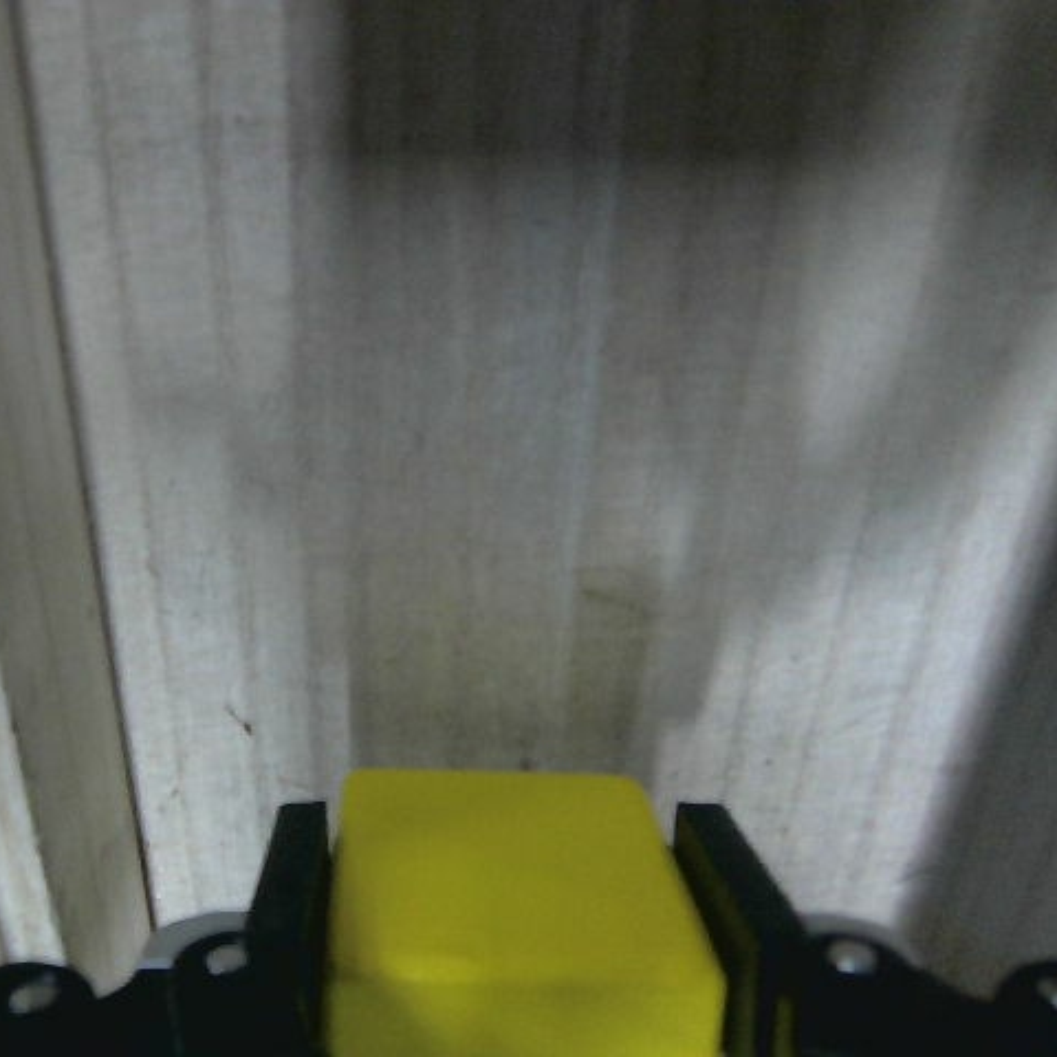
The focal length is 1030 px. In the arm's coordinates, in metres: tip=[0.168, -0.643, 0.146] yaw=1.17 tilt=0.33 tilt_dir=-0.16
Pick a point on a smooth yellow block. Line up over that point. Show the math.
Smooth yellow block: at (516, 919)
Spot straight below the gripper: (488, 775)
Error right in the picture: about -0.001 m
Error up in the picture: about 0.009 m, ignoring height (the point only appears below the landing spot because of the viewpoint)
Picture right, in the arm's axes = (cos(yaw), sin(yaw)) = (cos(1.17), sin(1.17)) = (0.390, 0.921)
Picture up, in the arm's axes = (-sin(yaw), cos(yaw)) = (-0.921, 0.390)
Move = error right * picture right + error up * picture up = -0.001 * (0.390, 0.921) + 0.009 * (-0.921, 0.390) = (-0.009, 0.003) m
Goal = tip + move = (0.168, -0.643) + (-0.009, 0.003) = (0.159, -0.640) m
Length of the move = sqrt((-0.009)^2 + 0.003^2) = 0.009 m
Already lined up (within 0.02 m)? 0.009 < 0.02, so yes
